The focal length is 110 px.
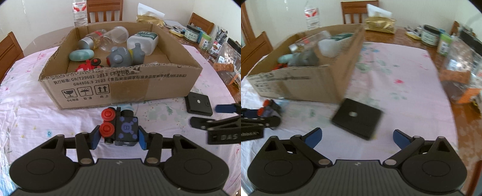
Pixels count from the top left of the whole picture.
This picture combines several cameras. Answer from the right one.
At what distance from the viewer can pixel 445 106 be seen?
0.549ft

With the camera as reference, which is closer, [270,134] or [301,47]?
[270,134]

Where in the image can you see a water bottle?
[312, 16]

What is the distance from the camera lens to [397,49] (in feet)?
0.96

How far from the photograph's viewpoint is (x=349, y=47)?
176 mm

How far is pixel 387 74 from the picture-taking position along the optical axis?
0.23 meters

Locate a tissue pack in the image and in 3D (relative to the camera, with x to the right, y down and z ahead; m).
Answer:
(379, 24), at (0.091, -0.324, 0.373)

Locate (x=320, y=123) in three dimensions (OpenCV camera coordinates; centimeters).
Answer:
(-6.0, 3.2, 17.0)

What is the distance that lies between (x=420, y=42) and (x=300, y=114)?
1.537 feet

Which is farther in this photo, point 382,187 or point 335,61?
point 335,61

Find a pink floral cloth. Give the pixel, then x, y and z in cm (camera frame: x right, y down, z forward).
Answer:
(399, 78), at (8.6, -5.2, 21.8)

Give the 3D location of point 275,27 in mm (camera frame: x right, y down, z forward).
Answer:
(-1197, -1115, 1013)

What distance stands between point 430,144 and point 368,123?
0.10 meters

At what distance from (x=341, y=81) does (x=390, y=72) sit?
0.12 m

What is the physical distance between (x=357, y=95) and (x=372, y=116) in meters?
0.05

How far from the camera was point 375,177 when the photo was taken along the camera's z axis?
0.147 feet

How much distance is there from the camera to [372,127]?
0.15 meters

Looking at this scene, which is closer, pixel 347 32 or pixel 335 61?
pixel 335 61

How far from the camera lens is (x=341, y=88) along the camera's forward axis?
0.17 m

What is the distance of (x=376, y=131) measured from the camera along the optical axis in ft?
0.51

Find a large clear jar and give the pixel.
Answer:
(462,63)
